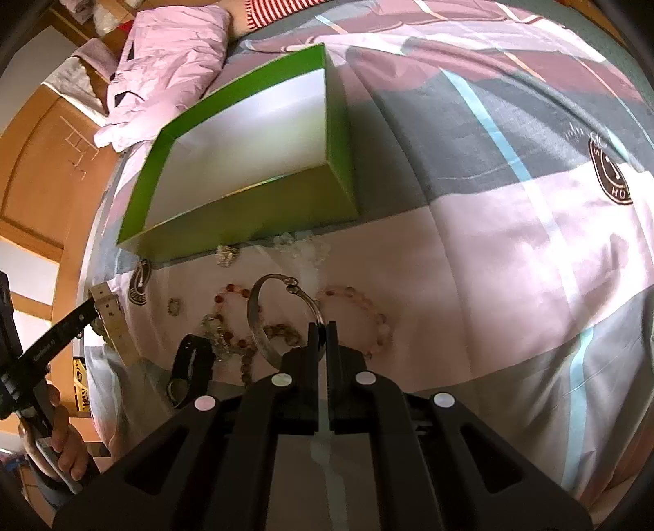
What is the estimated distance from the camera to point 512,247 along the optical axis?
0.146 m

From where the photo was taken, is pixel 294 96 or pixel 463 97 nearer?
pixel 463 97

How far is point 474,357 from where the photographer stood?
0.452 feet

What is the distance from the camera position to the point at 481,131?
0.178m

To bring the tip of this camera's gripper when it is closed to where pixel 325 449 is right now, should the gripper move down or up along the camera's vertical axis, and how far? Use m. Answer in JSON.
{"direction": "down", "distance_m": 0.101}

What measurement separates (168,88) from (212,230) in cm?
51.0

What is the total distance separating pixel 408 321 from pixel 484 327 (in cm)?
5.5

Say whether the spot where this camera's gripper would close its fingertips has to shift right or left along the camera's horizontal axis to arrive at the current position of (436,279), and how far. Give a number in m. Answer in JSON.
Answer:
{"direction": "right", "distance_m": 0.078}

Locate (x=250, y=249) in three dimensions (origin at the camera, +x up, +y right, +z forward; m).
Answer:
(0.016, -0.069, 0.232)

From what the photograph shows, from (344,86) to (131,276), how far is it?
1.378ft

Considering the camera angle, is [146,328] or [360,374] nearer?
[360,374]

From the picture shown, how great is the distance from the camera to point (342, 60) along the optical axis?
0.279 m

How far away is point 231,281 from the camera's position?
0.230 meters

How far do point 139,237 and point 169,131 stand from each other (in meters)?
0.207

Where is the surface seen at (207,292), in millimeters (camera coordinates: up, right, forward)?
(-27, -120, 240)

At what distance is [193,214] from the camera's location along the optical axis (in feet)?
0.587

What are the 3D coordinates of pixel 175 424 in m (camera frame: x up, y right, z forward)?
(-0.046, -0.043, 0.053)

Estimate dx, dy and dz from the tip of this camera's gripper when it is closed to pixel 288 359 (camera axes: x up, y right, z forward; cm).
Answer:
(0.1, -1.4, -3.8)

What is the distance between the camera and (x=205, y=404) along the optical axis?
0.063m

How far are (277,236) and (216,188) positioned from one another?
5.19 inches

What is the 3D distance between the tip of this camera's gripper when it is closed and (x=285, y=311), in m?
0.077

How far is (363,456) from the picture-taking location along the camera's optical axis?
0.141 metres

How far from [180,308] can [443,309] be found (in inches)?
10.30

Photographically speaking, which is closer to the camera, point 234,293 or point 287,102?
point 234,293

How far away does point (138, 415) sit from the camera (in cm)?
23.2

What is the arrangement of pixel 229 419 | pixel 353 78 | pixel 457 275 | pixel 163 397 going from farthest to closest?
pixel 353 78
pixel 163 397
pixel 457 275
pixel 229 419

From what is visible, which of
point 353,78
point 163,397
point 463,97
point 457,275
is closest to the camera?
point 457,275
